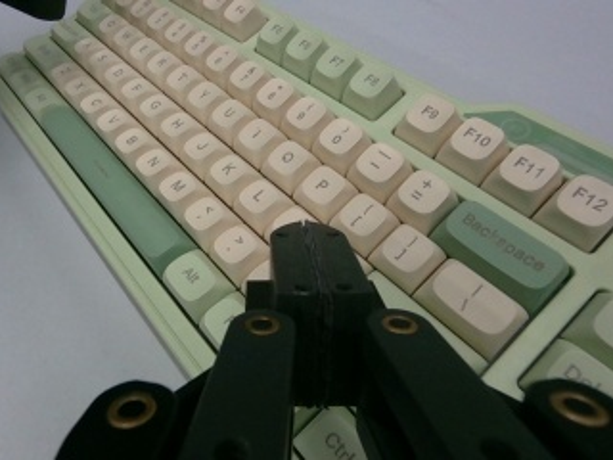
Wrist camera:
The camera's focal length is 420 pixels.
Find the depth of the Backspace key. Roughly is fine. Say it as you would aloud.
Five inches
